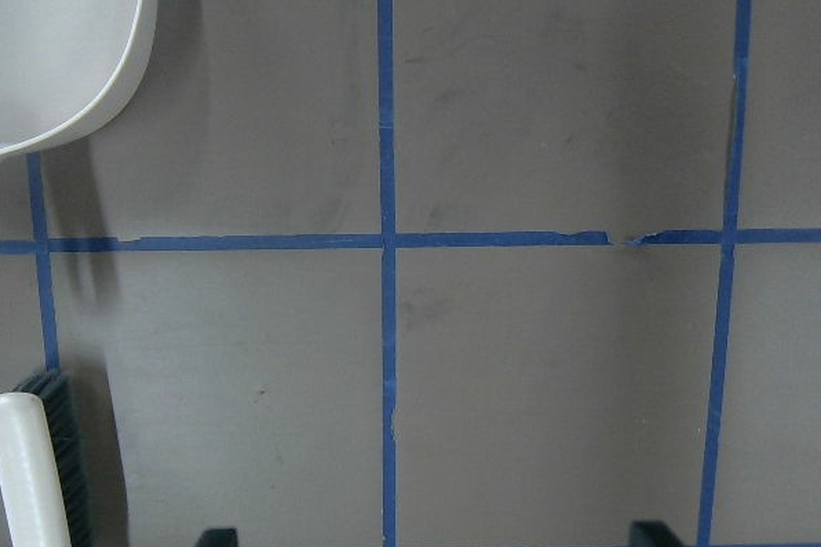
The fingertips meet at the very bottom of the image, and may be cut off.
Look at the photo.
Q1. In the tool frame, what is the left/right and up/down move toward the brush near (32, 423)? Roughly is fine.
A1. Left: 24 cm, down: 4 cm

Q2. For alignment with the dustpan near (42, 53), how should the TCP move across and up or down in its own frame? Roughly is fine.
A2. Left: 24 cm, up: 20 cm

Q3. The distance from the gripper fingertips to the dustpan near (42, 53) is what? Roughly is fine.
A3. 43 cm

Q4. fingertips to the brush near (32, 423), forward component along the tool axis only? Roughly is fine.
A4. 25 cm

